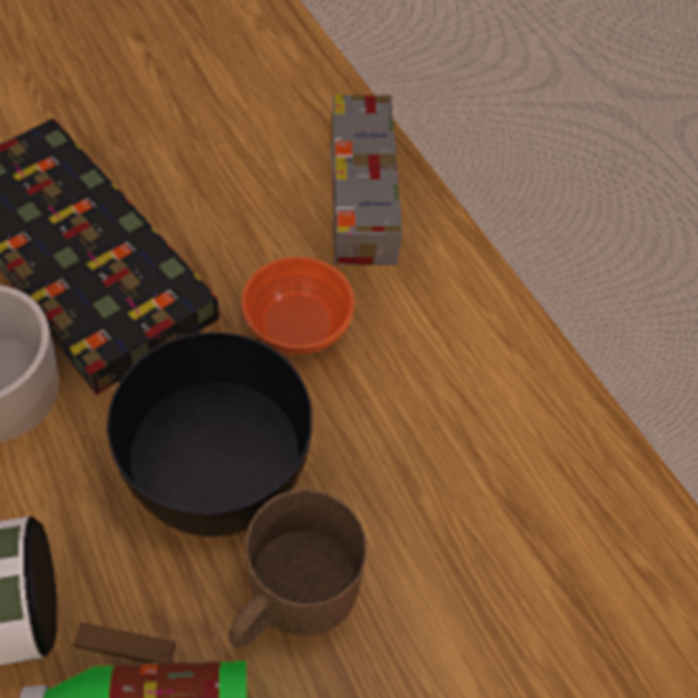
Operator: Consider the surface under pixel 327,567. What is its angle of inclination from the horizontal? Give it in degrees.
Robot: 0
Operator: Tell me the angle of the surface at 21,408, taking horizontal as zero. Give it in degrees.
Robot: 86
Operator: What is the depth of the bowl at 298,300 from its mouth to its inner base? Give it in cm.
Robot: 3
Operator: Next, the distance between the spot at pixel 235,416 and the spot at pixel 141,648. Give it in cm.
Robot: 18
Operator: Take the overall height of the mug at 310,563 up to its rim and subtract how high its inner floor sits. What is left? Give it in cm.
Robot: 6
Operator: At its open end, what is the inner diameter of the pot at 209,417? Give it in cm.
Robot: 14
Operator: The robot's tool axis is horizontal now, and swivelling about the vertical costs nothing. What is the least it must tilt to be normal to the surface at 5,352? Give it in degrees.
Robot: 90
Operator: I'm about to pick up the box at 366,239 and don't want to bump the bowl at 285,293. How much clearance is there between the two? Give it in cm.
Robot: 3
